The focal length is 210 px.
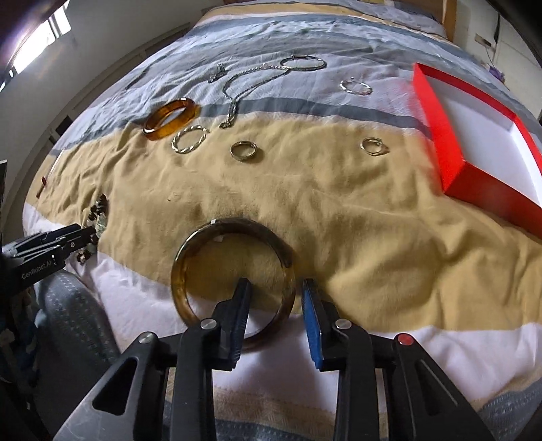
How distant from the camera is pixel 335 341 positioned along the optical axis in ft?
0.229

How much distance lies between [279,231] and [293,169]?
50mm

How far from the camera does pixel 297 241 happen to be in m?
0.116

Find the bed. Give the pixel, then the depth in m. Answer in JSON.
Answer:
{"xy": [338, 203], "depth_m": 0.125}

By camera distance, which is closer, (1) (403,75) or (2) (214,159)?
(2) (214,159)

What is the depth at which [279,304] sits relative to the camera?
0.359 ft

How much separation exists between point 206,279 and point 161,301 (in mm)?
37

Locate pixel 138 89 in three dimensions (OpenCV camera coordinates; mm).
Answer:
(-328, -339, 328)

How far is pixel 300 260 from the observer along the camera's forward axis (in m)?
0.114

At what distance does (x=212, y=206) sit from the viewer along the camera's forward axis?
0.435ft

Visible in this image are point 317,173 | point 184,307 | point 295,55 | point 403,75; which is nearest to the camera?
point 184,307

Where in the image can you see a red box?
(474, 169)

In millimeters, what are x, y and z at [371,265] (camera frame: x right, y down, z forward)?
(52, 19, 104)

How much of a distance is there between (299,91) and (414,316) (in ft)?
0.764

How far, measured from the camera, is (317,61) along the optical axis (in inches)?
9.31

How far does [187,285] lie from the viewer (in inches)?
4.74

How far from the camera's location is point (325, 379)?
0.270 ft

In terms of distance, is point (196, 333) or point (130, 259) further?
point (130, 259)

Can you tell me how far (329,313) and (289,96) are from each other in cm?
20.7
